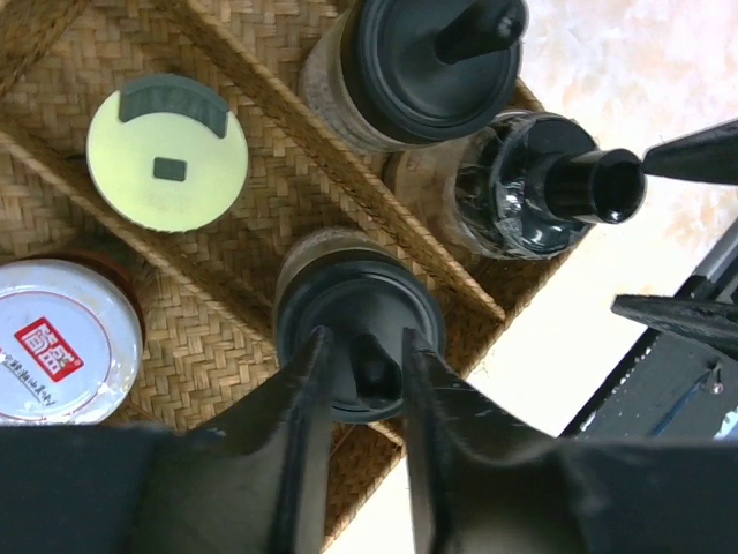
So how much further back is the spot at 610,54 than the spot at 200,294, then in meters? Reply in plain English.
0.113 m more distance.
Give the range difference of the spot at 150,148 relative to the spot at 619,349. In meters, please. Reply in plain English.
-0.221 m.
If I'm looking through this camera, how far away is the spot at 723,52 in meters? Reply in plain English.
The depth is 0.350 m.
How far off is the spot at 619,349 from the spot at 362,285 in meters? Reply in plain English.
Roughly 0.285 m.
